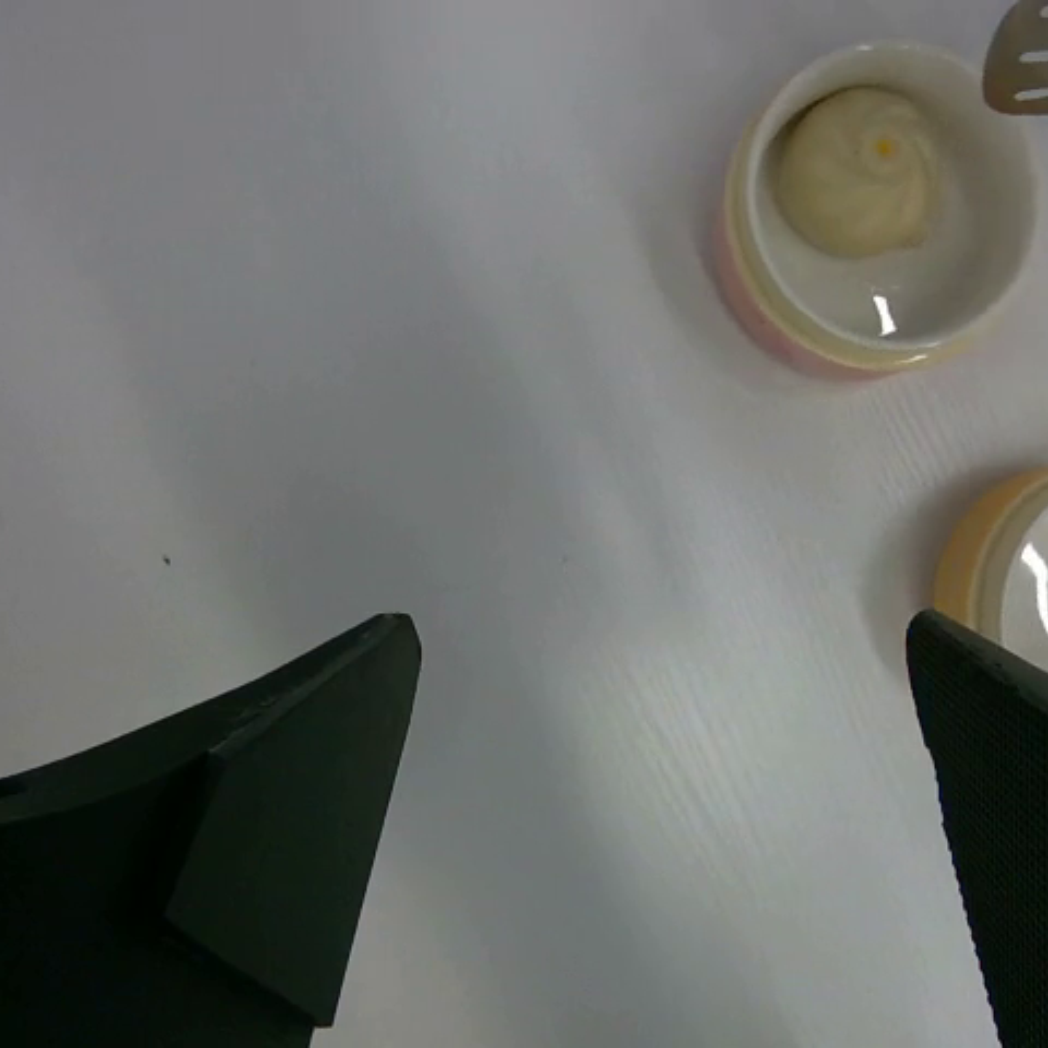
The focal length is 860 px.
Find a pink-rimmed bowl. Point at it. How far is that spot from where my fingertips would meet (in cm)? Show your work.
Where the fingertips would meet: at (654, 635), depth: about 14.9 cm
Pink-rimmed bowl: at (922, 315), depth: about 33.6 cm
Forward = object depth - fingertip depth = 33.6 - 14.9 = 18.7 cm
Right of the fingertips: about 10.7 cm
Down from the fingertips: about -10.2 cm
Total distance = sqrt(forward^2 + right^2 + down^2) = sqrt(18.7^2 + 10.7^2 + (-10.2)^2) = 23.8 cm
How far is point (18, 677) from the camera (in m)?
0.320
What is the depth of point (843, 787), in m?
0.352
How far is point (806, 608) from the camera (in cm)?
34.9
